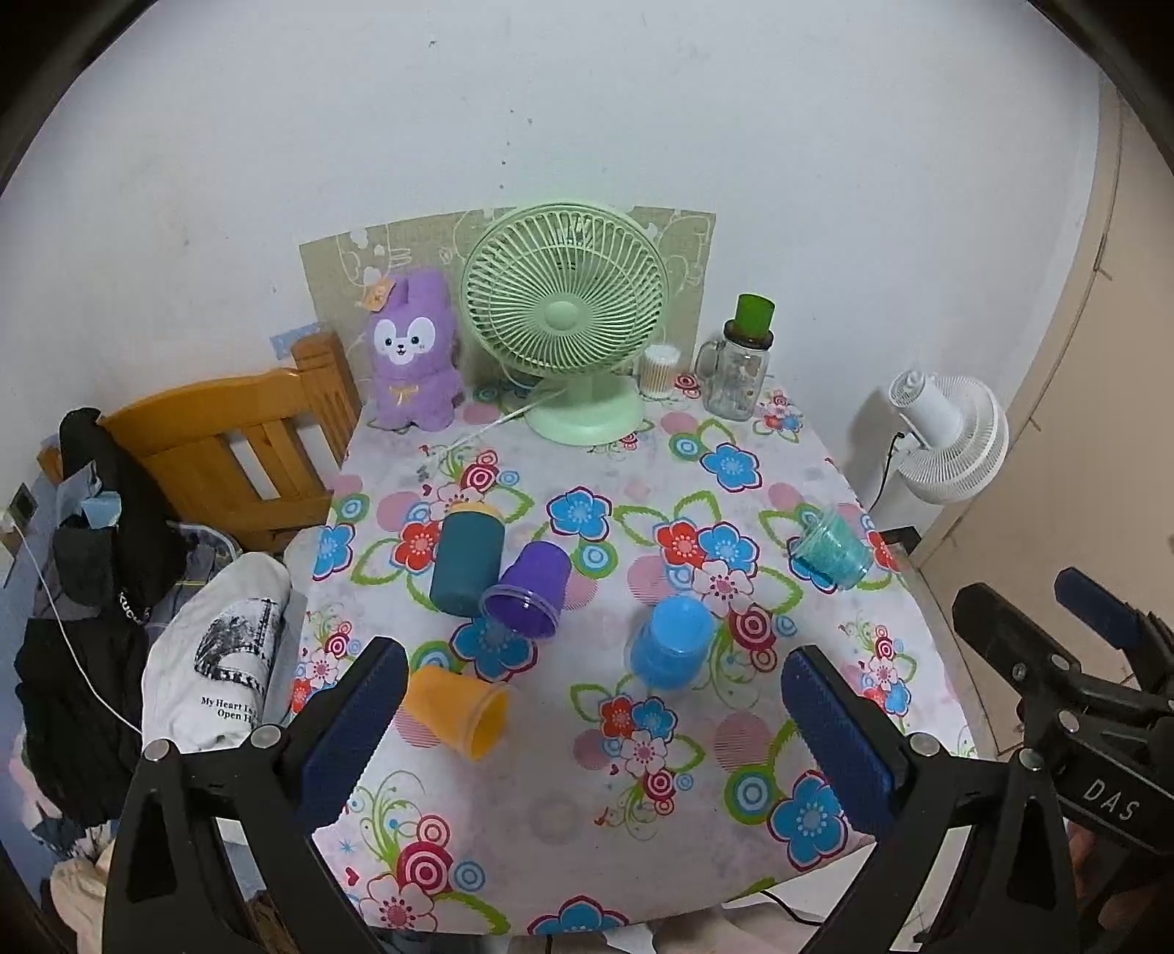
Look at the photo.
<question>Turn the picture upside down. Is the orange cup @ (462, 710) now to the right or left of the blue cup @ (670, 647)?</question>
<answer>right</answer>
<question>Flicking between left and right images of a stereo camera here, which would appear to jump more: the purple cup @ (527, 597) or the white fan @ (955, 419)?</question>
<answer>the purple cup</answer>
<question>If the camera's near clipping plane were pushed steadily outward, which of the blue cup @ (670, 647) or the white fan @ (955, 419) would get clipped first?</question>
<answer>the blue cup</answer>
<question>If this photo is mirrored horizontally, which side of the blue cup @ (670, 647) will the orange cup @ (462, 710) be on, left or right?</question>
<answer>right</answer>
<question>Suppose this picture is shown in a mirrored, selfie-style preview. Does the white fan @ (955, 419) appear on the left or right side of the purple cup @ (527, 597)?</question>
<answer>left</answer>
